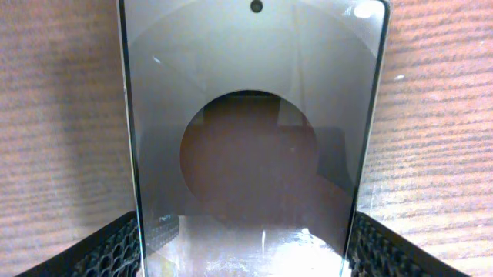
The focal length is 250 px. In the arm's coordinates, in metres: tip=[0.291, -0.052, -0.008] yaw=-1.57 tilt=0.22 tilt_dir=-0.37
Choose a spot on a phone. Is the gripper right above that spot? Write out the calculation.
Phone: pixel (252, 72)
Spot straight below the gripper: (245, 222)
Error right in the picture ~ 0.003 m
Error up in the picture ~ 0.057 m
Picture right, in the arm's axes = (cos(yaw), sin(yaw)) = (cos(-1.57), sin(-1.57)) = (0.001, -1.000)
Picture up, in the arm's axes = (-sin(yaw), cos(yaw)) = (1.000, 0.001)
Move = error right * picture right + error up * picture up = 0.003 * (0.001, -1.000) + 0.057 * (1.000, 0.001) = (0.057, -0.003) m
New position = tip + move = (0.291, -0.052) + (0.057, -0.003) = (0.348, -0.055) m
Distance to move = sqrt(0.057**2 + (-0.003)**2) = 0.057 m
Lined up (within 0.02 m)? 0.057 >= 0.02, so no
